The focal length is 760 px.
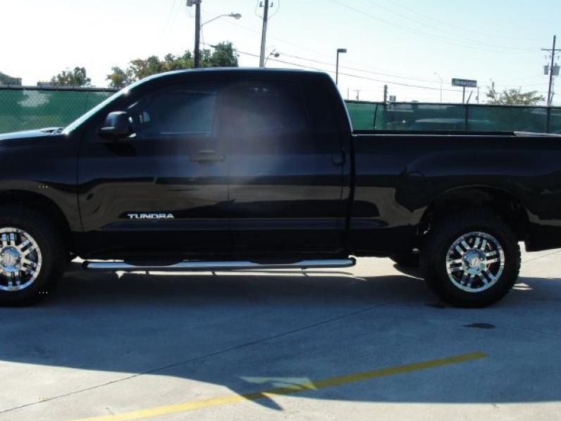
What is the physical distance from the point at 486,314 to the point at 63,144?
401 centimetres

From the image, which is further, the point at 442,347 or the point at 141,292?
the point at 141,292

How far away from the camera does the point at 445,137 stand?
690 cm

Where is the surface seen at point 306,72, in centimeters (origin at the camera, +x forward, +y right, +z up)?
(698, 24, 126)

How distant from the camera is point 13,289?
6.55 meters

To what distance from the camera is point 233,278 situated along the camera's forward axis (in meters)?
8.04

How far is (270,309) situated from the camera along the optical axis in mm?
6739

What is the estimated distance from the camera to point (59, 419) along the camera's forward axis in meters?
4.33

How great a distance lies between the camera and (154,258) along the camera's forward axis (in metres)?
6.74

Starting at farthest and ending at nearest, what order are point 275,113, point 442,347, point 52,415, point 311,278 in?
point 311,278, point 275,113, point 442,347, point 52,415

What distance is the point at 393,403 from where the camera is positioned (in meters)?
4.68

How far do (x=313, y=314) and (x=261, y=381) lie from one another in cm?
171

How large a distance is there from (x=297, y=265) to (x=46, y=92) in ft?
25.7

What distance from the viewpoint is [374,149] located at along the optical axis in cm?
680

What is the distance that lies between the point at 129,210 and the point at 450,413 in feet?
10.9

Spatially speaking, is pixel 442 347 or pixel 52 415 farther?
pixel 442 347

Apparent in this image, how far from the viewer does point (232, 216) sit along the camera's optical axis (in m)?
6.70

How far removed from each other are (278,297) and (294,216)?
91cm

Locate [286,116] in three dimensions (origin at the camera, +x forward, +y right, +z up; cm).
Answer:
(685, 5, 85)

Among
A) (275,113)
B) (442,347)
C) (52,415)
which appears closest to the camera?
(52,415)

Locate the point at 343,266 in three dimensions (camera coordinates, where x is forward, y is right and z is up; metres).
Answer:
(6.78, 0.56, -0.49)

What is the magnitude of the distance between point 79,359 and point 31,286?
1.47 meters

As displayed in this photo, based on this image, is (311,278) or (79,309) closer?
(79,309)
